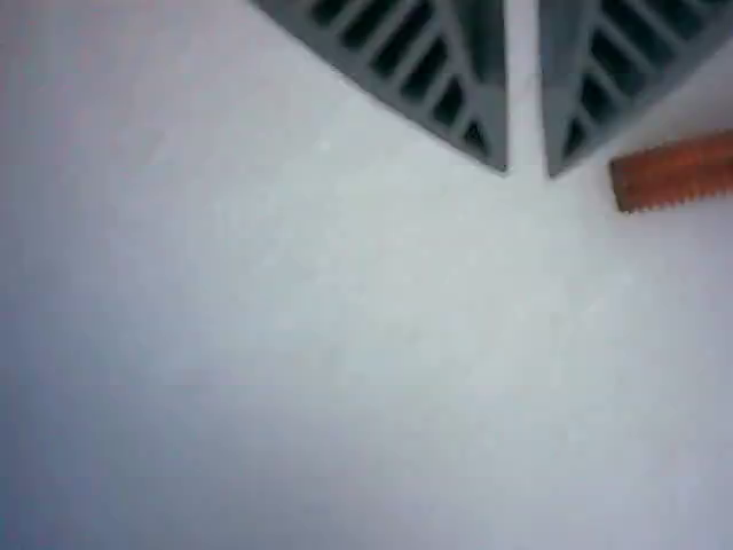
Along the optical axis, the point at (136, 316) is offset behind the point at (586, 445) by 1.3 inches.
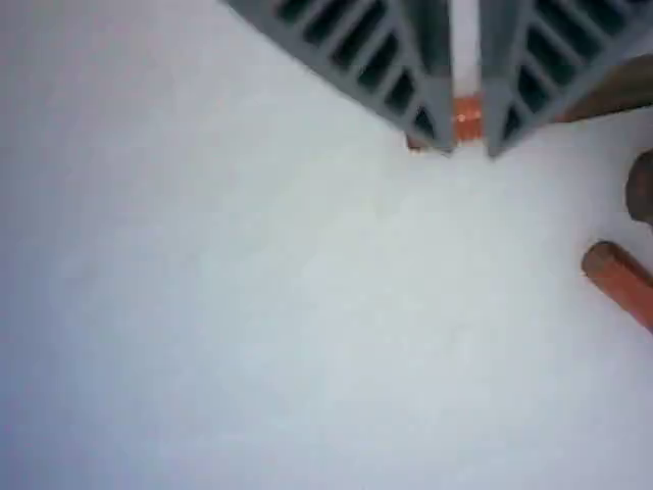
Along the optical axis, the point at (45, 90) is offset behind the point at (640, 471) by 4.9 inches.
